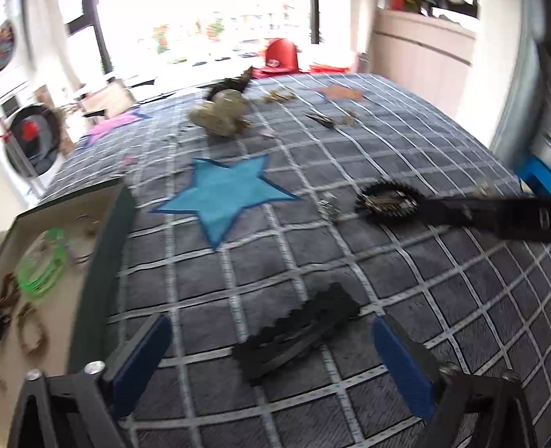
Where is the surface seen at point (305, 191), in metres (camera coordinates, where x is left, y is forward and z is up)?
(-0.027, 0.222, 0.029)

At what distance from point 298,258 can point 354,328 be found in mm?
63

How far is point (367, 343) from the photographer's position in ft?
0.424

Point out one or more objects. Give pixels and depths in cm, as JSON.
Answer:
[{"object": "tray", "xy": [108, 259], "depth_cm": 15.9}, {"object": "black hair clip", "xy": [296, 332], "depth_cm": 13.6}, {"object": "rug", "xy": [349, 432], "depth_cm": 9.4}]

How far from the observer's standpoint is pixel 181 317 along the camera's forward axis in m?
0.147

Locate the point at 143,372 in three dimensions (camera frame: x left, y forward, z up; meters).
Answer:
(0.050, 0.072, -0.055)

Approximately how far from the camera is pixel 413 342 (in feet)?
0.249

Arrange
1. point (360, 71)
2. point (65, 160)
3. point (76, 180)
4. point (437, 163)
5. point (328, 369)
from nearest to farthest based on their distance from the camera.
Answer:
point (328, 369) → point (437, 163) → point (76, 180) → point (65, 160) → point (360, 71)

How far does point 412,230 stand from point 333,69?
1.865 meters

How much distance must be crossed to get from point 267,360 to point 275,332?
18mm

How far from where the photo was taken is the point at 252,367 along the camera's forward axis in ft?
0.398

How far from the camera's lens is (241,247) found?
0.601 ft

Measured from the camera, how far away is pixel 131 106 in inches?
54.17

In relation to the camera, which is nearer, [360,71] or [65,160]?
[65,160]

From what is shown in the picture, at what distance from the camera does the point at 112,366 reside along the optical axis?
2.42 inches

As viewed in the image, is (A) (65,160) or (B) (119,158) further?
(A) (65,160)

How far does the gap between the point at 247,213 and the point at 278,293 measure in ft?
0.254

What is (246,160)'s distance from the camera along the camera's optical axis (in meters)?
0.261
